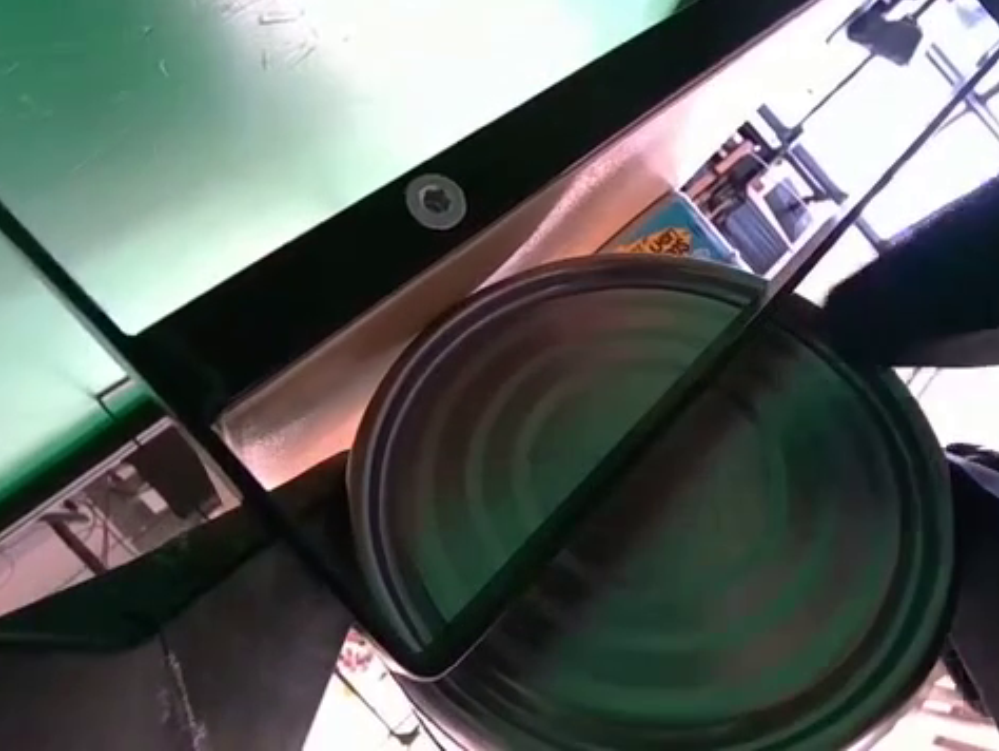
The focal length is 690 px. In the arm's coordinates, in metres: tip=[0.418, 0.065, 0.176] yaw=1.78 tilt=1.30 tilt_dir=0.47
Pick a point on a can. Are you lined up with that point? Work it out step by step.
Can: pixel (726, 625)
Going straight down, the gripper lands at: (473, 288)
Gap right in the image ~ -0.004 m
Gap up in the image ~ 0.025 m, after correcting for the viewing angle (in raw pixels, the point is below the landing spot)
Image right, in the arm's axes = (cos(yaw), sin(yaw)) = (cos(1.78), sin(1.78)) = (-0.208, 0.978)
Image up, in the arm's axes = (-sin(yaw), cos(yaw)) = (-0.978, -0.208)
Move = gap right * image right + gap up * image up = -0.004 * (-0.208, 0.978) + 0.025 * (-0.978, -0.208) = (-0.024, -0.009) m
Target = tip + move = (0.418, 0.065) + (-0.024, -0.009) = (0.394, 0.056) m
Distance to move = sqrt((-0.024)**2 + (-0.009)**2) = 0.026 m
Lined up (within 0.02 m)? 0.026 >= 0.02, so no
